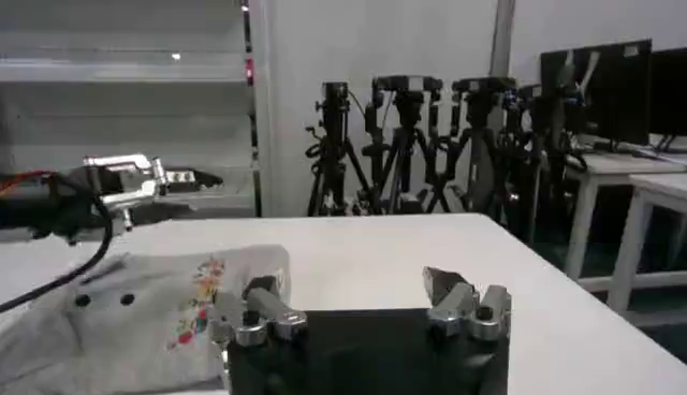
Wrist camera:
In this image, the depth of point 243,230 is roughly 654 millimeters.
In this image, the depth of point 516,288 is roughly 458 millimeters.
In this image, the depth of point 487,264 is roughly 522 millimeters.
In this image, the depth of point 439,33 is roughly 1612 millimeters.
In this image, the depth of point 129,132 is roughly 1317 millimeters.
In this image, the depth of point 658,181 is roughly 1017 millimeters.
